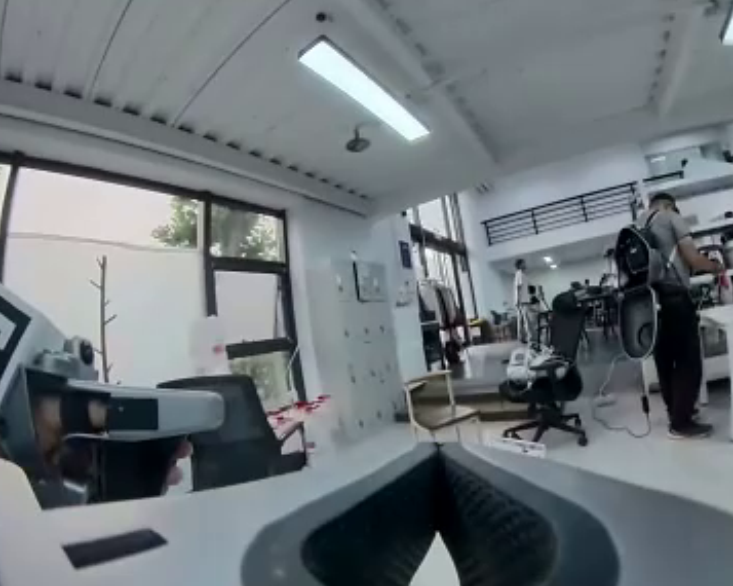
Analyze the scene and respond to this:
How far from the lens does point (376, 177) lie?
12.552 feet

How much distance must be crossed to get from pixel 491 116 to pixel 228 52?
2.361 meters

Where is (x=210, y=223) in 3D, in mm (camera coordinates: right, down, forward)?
(-1609, -701, 3096)

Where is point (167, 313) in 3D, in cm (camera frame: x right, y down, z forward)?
(-181.3, 18.0, 268.9)

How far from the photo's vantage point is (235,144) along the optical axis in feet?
9.356

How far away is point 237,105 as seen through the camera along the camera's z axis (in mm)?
2320

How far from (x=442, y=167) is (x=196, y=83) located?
2.804 m

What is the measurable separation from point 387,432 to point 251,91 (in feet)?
10.995

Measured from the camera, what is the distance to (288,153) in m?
3.129

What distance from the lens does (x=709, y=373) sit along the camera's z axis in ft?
5.321

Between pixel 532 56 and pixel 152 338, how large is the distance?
3.895m

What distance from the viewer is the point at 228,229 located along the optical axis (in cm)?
330.2

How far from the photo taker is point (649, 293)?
135.6 centimetres

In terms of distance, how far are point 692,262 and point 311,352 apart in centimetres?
351.5

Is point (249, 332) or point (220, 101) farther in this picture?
point (249, 332)

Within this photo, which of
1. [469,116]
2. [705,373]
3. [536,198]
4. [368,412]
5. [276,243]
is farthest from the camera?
[536,198]

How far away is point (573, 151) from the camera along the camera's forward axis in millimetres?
2746

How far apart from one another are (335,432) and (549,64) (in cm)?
404.7

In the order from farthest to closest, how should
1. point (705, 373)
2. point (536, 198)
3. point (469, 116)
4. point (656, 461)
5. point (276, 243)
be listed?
point (536, 198)
point (276, 243)
point (469, 116)
point (705, 373)
point (656, 461)

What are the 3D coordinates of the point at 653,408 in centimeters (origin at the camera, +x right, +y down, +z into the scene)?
(230.7, 97.6, 178.0)

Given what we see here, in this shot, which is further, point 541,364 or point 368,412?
point 368,412

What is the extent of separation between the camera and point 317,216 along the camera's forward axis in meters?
3.869

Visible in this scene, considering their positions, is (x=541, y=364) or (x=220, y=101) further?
(x=220, y=101)
